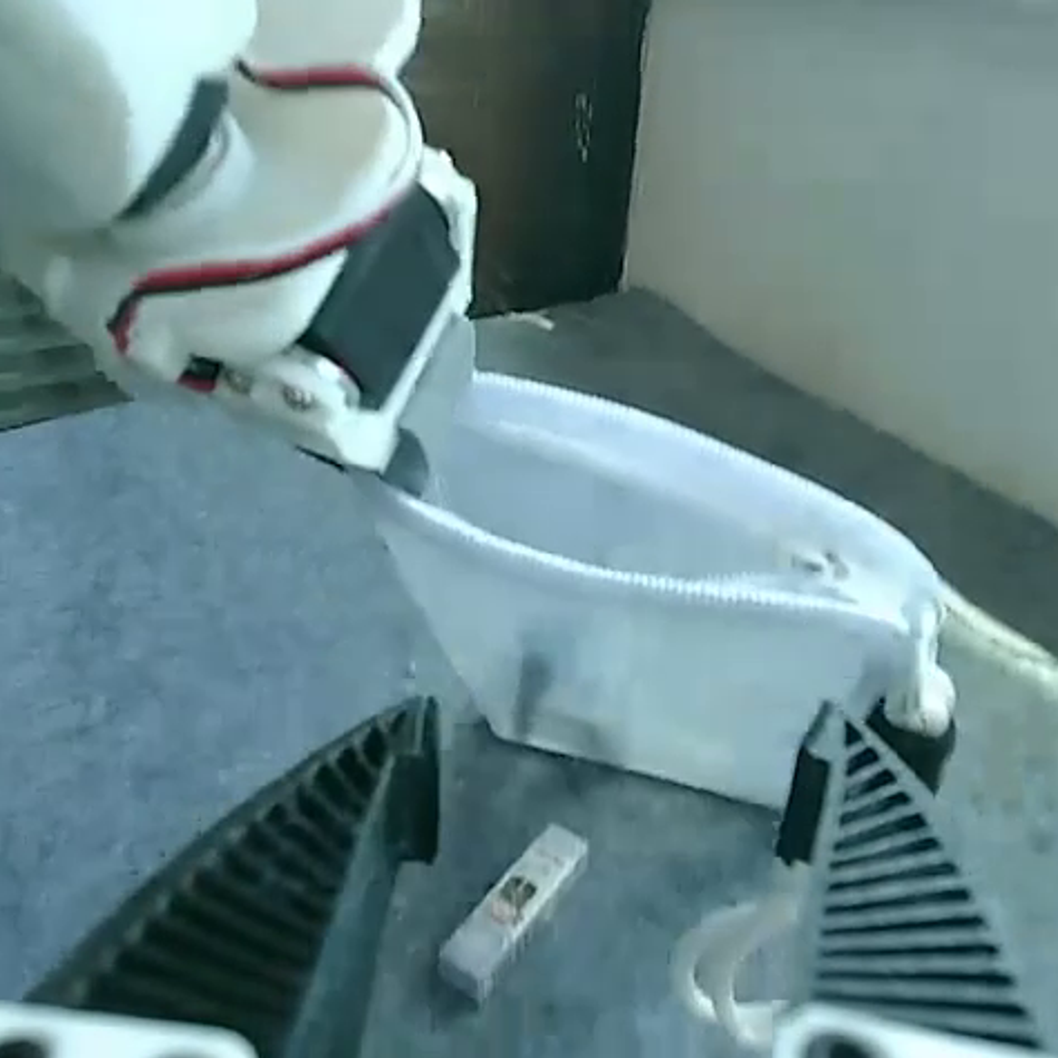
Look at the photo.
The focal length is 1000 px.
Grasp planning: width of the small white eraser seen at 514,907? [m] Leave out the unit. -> 0.017
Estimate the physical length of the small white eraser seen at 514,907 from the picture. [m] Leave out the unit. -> 0.060
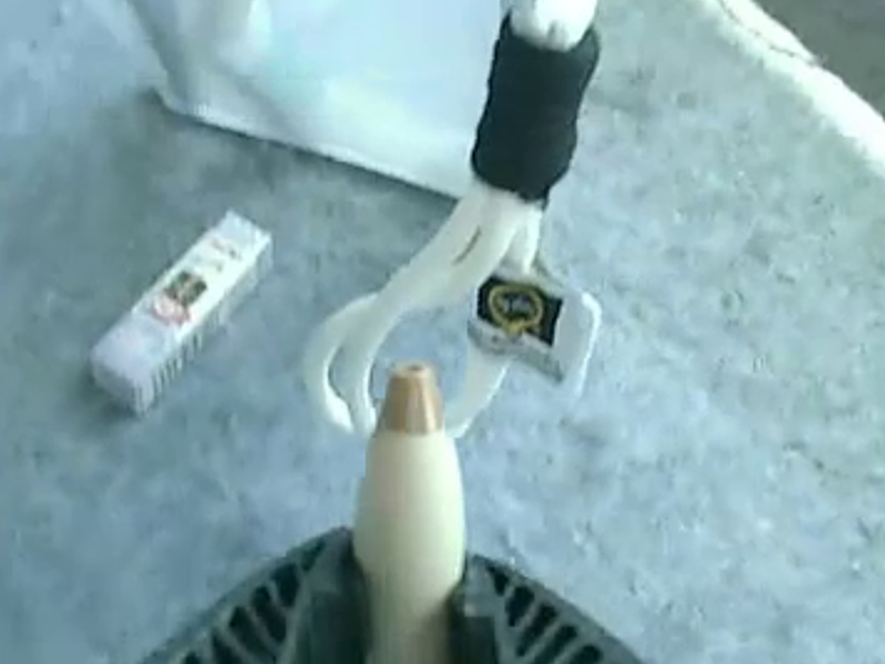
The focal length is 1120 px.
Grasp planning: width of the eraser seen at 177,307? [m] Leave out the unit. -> 0.019
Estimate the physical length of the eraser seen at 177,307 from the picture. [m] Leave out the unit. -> 0.059
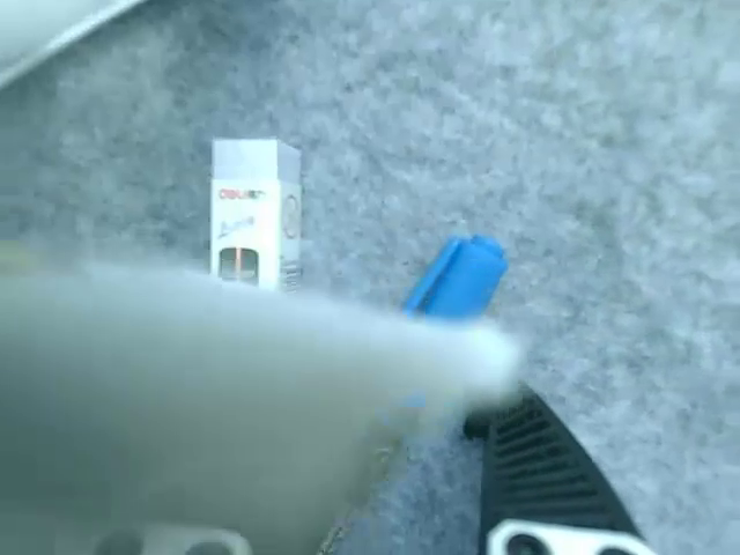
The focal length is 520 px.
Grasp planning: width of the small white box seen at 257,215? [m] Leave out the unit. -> 0.020
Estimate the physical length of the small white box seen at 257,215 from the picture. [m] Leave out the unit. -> 0.031
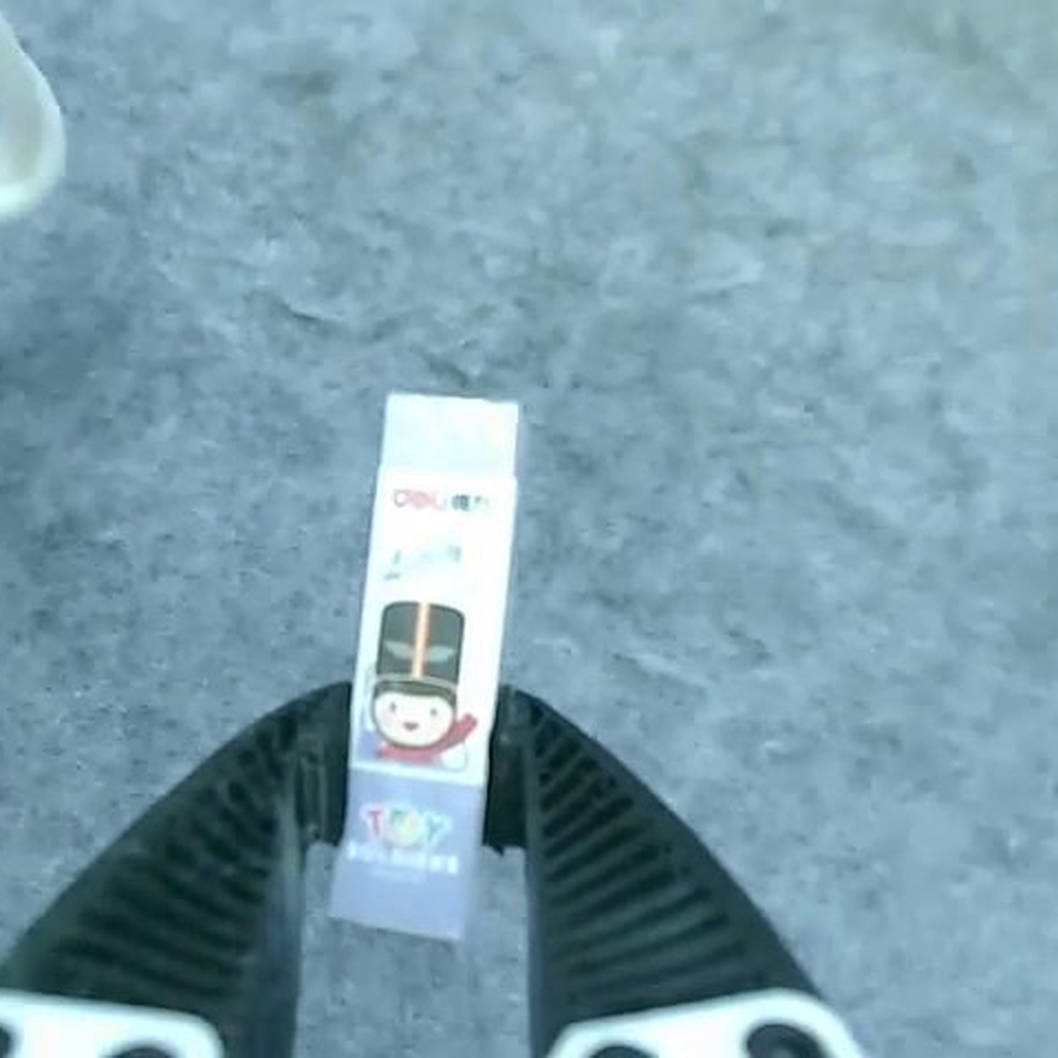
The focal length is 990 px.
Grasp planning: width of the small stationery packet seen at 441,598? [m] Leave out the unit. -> 0.017
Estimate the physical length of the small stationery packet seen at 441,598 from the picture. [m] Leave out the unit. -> 0.064
